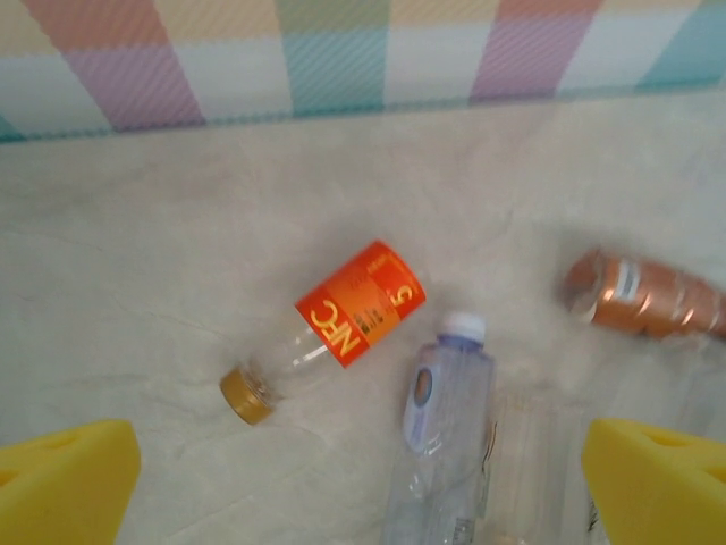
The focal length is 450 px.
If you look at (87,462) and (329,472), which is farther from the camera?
(329,472)

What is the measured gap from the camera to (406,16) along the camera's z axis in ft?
1.155

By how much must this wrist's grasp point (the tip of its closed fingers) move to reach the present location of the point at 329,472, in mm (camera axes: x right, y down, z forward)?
(-20, 104, 218)

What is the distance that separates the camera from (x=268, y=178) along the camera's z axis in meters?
0.397

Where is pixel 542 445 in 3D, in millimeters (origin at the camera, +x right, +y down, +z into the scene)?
(134, 123, 318)

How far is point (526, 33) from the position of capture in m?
0.378

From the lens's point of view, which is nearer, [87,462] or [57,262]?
[87,462]

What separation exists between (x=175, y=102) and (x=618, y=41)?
406mm

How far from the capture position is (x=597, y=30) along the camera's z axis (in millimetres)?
383

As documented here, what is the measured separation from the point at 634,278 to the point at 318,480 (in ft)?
0.840

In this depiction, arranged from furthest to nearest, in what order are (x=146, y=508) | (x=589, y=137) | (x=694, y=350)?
(x=589, y=137) → (x=694, y=350) → (x=146, y=508)

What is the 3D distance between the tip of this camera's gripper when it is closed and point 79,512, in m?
0.052

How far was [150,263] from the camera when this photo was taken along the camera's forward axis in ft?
1.204

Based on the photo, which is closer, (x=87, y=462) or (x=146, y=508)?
(x=87, y=462)

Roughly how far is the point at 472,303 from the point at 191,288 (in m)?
0.227

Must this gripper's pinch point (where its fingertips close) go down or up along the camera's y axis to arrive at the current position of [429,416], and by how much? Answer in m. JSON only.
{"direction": "down", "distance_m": 0.055}

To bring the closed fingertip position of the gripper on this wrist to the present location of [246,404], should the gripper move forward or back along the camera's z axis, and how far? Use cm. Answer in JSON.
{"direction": "forward", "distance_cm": 19.1}

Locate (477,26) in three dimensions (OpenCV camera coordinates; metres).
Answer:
(0.100, -0.206, 0.368)

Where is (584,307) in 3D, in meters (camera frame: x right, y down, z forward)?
(0.162, 0.024, 0.315)

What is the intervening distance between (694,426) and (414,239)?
25.0 centimetres

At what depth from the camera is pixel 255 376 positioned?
0.298 meters

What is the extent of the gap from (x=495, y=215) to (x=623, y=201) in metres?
0.117

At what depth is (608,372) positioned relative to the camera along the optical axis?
33.8cm

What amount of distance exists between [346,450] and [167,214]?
0.246 m

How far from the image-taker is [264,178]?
0.397m

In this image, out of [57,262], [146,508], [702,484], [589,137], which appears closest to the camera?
[702,484]

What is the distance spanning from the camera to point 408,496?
0.281 metres
